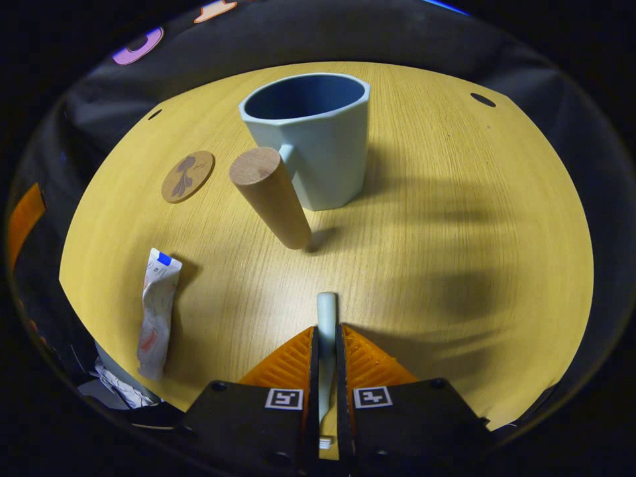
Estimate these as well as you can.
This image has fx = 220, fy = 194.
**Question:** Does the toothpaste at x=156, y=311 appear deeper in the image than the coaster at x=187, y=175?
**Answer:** no

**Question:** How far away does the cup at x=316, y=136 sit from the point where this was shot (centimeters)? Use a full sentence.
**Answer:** Looking through the camera, the cup at x=316, y=136 is about 9.0 cm away.

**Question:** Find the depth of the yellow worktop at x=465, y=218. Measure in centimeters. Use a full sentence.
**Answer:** The distance between the lens and the yellow worktop at x=465, y=218 is 14.8 cm.

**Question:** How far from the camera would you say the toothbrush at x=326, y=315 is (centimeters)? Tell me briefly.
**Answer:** The toothbrush at x=326, y=315 sits 13.2 cm from the camera.

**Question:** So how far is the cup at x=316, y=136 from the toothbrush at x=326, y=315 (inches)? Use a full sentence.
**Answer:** The vector from the cup at x=316, y=136 to the toothbrush at x=326, y=315 has a length of 4.7 in.

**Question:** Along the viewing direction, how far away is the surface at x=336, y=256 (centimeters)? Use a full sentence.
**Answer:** The distance from the camera to the surface at x=336, y=256 is 15.4 cm.

